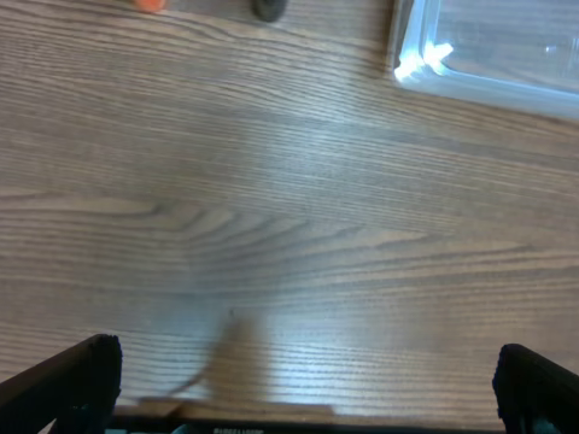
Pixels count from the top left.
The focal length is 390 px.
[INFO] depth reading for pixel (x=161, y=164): 34.2 centimetres
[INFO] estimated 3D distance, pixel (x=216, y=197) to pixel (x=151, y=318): 12.6 centimetres
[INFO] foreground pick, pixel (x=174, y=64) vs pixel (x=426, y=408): pixel (x=174, y=64)
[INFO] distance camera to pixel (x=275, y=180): 35.2 centimetres
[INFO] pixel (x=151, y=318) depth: 36.0 centimetres
